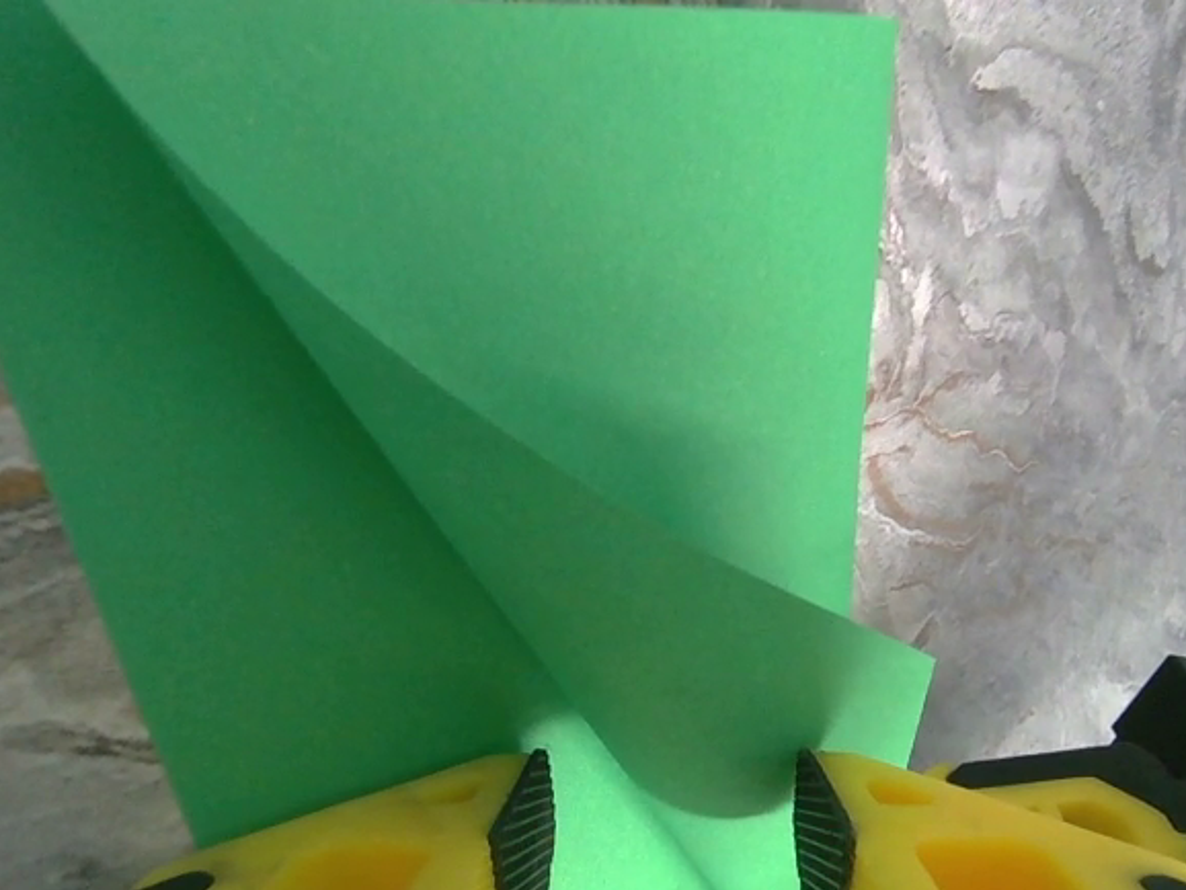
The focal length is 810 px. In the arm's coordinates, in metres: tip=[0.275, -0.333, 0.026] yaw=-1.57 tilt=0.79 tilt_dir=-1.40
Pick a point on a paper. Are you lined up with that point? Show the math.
Paper: at (431, 329)
Spot straight below the gripper: (616, 757)
Gap right in the picture ≈ -0.019 m
Gap up in the picture ≈ 0.054 m
Picture right, in the arm's axes = (cos(yaw), sin(yaw)) = (cos(-1.57), sin(-1.57)) = (0.001, -1.000)
Picture up, in the arm's axes = (-sin(yaw), cos(yaw)) = (1.000, 0.001)
Move = gap right × picture right + gap up × picture up = -0.019 × (0.001, -1.000) + 0.054 × (1.000, 0.001) = (0.054, 0.019) m
New position = tip + move = (0.275, -0.333) + (0.054, 0.019) = (0.329, -0.314) m
Length of the move = √(0.054² + 0.019²) = 0.057 m
Lined up (within 0.02 m)? 0.057 ≥ 0.02, so no
